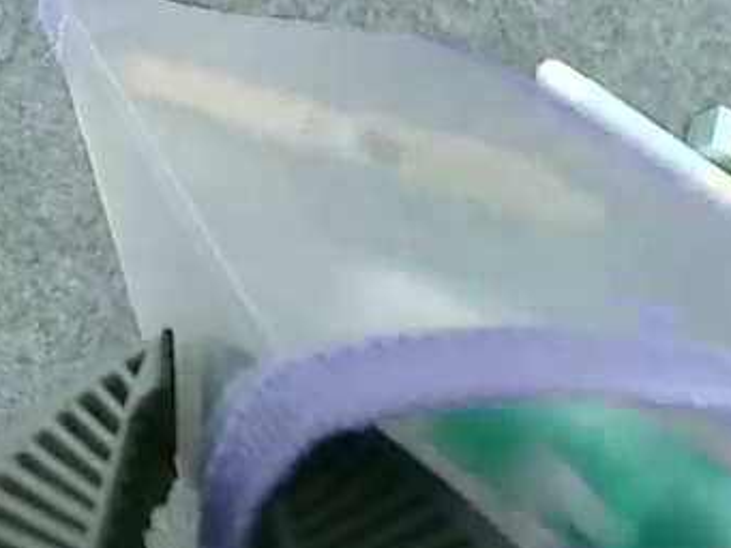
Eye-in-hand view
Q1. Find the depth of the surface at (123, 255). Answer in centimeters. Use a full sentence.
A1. From where the picture was taken, the surface at (123, 255) is about 27.2 cm away.

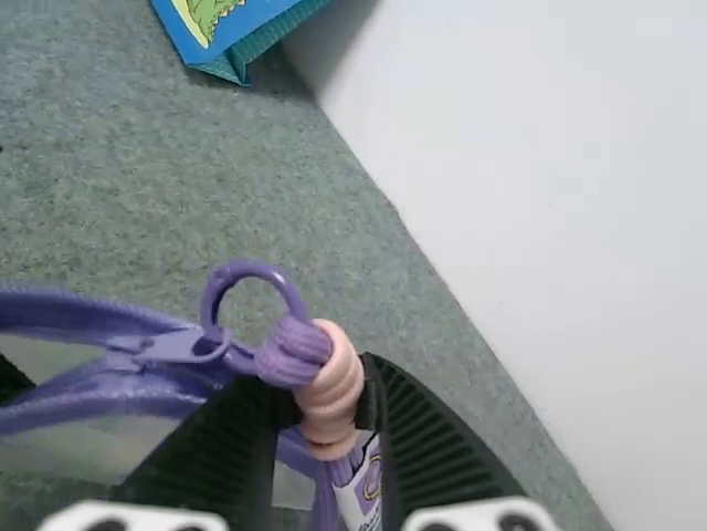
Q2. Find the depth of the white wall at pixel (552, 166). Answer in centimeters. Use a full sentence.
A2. From where the picture was taken, the white wall at pixel (552, 166) is about 44.4 cm away.

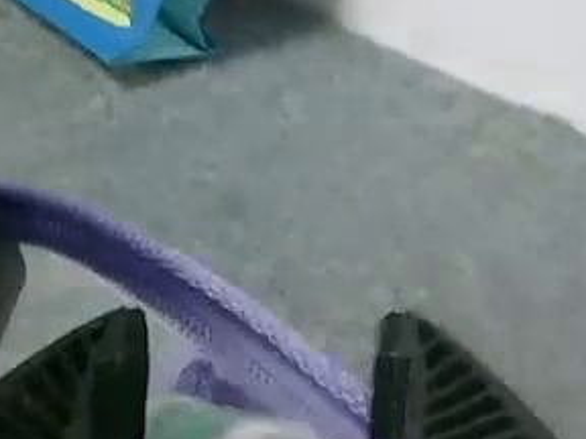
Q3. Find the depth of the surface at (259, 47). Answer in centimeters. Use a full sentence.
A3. From where the picture was taken, the surface at (259, 47) is about 58.4 cm away.

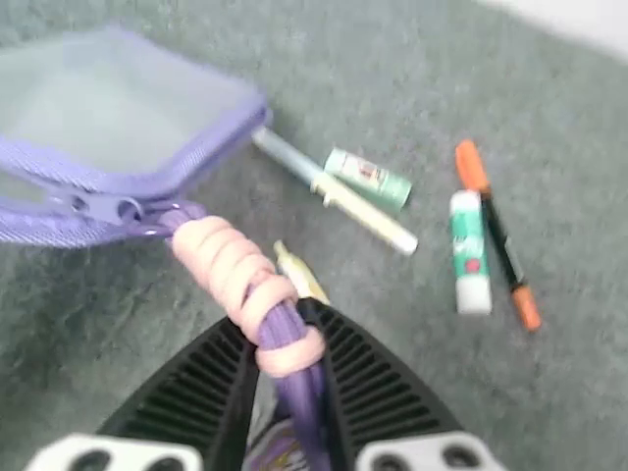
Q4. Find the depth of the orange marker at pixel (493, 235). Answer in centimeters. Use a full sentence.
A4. From where the picture was taken, the orange marker at pixel (493, 235) is about 30.7 cm away.

